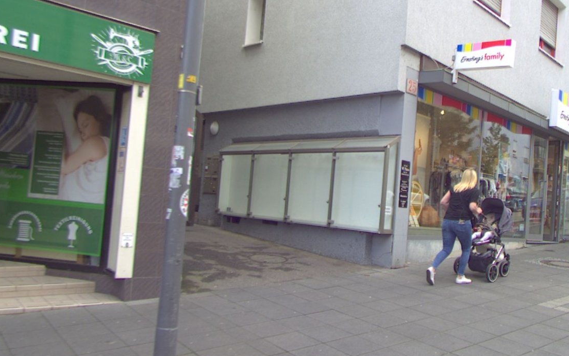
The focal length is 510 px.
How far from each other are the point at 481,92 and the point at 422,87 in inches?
46.6

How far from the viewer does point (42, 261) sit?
251 inches

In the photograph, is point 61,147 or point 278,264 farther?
point 278,264

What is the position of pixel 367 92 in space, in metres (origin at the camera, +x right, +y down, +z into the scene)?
(1.41, -1.40, 8.59)

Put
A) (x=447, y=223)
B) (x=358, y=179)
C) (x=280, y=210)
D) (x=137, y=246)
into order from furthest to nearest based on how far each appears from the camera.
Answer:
1. (x=280, y=210)
2. (x=358, y=179)
3. (x=447, y=223)
4. (x=137, y=246)

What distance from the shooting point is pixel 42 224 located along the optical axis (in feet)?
21.1

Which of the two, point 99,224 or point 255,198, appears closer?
point 99,224

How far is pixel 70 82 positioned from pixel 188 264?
277 cm

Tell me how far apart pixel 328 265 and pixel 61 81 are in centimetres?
442

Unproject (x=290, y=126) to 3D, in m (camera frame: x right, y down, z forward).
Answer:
(0.13, -0.99, 10.20)

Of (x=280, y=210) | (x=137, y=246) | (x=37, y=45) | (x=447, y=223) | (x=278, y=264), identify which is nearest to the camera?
(x=37, y=45)

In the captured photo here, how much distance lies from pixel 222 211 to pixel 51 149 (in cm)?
508

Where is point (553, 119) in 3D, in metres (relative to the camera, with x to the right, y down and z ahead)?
(6.05, -1.26, 11.03)

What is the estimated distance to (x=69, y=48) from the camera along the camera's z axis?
17.8ft

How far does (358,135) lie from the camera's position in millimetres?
8929

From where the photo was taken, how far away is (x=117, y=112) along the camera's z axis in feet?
20.5

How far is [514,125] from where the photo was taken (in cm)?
1071

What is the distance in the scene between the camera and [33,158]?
653cm

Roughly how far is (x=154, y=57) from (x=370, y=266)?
4460mm

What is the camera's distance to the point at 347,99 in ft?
29.9

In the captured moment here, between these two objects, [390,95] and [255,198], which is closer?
[390,95]

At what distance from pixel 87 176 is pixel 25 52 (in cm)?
160

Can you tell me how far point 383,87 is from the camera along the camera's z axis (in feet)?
27.2
